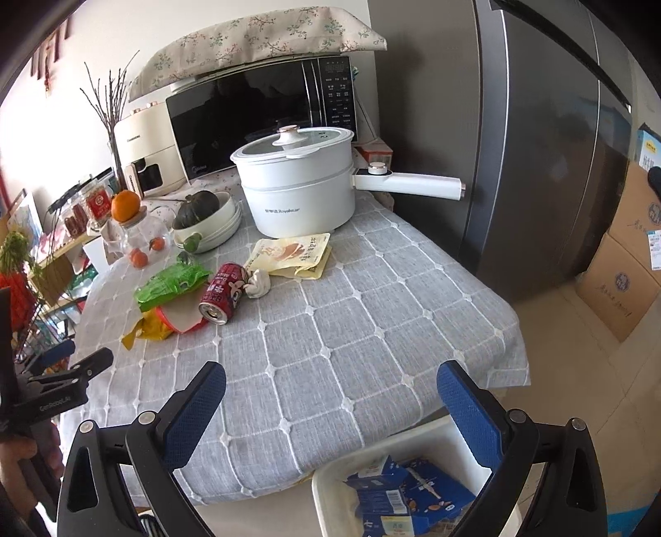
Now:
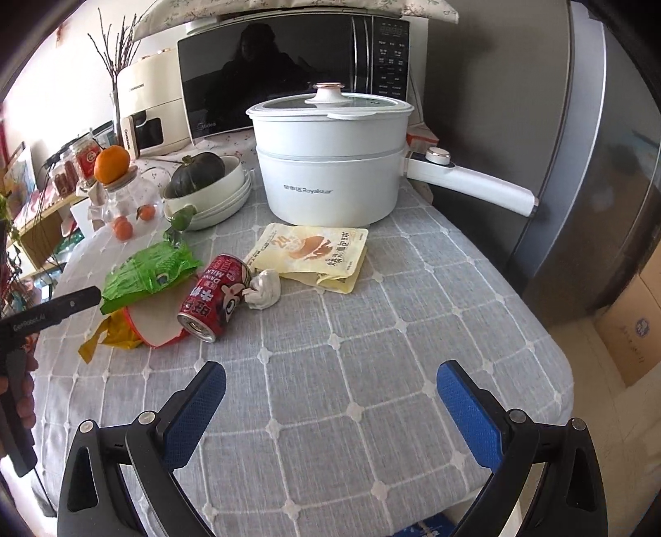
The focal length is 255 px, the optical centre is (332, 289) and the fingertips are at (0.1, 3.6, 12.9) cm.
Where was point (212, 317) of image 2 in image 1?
[224, 303]
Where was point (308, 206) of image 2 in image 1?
[284, 223]
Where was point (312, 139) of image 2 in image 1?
[279, 174]
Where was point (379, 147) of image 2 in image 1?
[330, 171]
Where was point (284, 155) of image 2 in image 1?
[261, 188]
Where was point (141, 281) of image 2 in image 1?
[168, 288]
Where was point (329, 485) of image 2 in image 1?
[310, 404]
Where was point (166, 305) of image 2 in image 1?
[187, 304]
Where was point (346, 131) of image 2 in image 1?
[301, 165]
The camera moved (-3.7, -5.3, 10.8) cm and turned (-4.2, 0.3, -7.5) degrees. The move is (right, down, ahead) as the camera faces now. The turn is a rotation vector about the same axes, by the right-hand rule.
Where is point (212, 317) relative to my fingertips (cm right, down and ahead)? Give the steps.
Match in image 1: (224, 303)
Lens distortion: too large to triangulate
Depth ≈ 22.4 cm
Right of the camera ≈ -11.5 cm
Down from the camera ≈ 2.7 cm
Offset = (right, down, depth) - fingertips = (-11.5, 2.7, 22.4) - (0.1, 3.6, 12.9) = (-11.6, -0.9, 9.5) cm
Between the fingers? no
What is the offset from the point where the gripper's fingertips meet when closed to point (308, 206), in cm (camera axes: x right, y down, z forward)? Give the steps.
Match in image 1: (284, 223)
Lens distortion: small
With the camera's turn undone = (284, 223) rotated by (4.2, -0.3, 7.5) degrees = (292, 197)
Shift in x = 292 - 308 = -16 px
Pixels from centre = 292 - 332 = -40 px
Depth = (focal length * move right - pixels from centre * move ahead) / shift = (255 * (-3.7) - (-40) * 10.8) / (-16) = (-943.5 - (-432)) / (-16) = -511.5 / (-16) = 32.0 cm
Right of the camera ≈ -3.2 cm
Down from the camera ≈ -10.9 cm
Offset = (right, down, depth) - fingertips = (-3.2, -10.9, 32.0) - (0.1, 3.6, 12.9) = (-3.3, -14.5, 19.1) cm
Between the fingers? no
